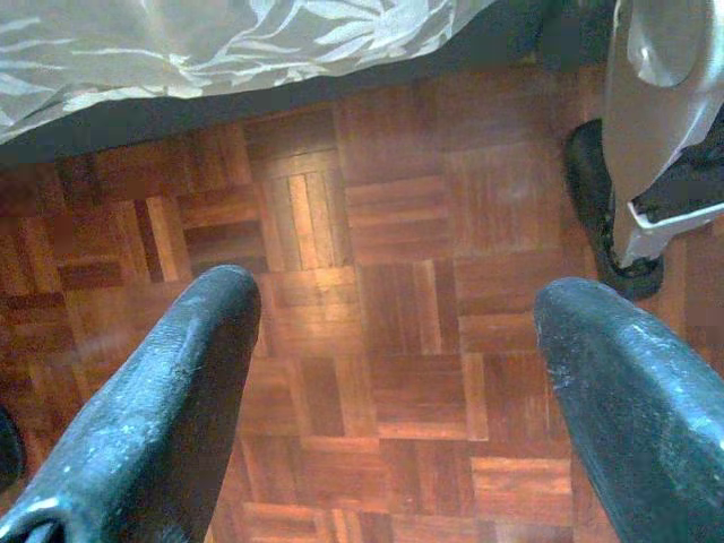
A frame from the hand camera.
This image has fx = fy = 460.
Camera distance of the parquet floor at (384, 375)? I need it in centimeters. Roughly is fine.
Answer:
68 cm
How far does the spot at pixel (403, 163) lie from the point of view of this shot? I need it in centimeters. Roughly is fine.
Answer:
60 cm
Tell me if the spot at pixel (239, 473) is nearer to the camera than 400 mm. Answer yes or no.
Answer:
No
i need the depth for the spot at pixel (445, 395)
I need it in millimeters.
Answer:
662 mm
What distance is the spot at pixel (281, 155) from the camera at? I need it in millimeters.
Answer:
641 mm
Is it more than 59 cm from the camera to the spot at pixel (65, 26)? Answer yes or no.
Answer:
No
